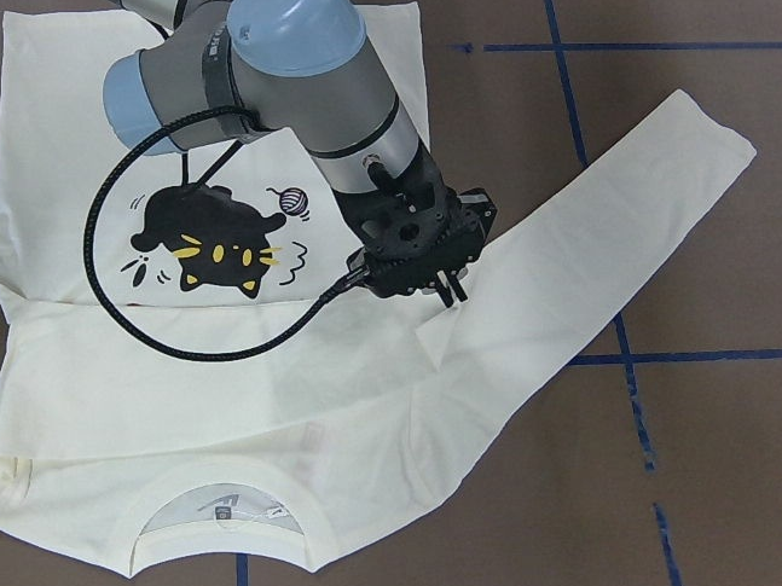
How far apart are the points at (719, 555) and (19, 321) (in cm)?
70.5
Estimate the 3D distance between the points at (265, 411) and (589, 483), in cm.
32.0
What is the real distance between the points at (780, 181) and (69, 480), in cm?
84.6
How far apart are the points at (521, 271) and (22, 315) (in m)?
0.518
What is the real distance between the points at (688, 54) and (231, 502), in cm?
76.6
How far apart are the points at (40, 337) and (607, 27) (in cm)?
77.2
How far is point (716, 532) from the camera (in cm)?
78.7
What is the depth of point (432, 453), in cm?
80.5
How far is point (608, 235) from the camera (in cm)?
92.0
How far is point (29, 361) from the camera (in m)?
0.805
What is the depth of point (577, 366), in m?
0.850
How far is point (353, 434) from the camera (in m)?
0.811
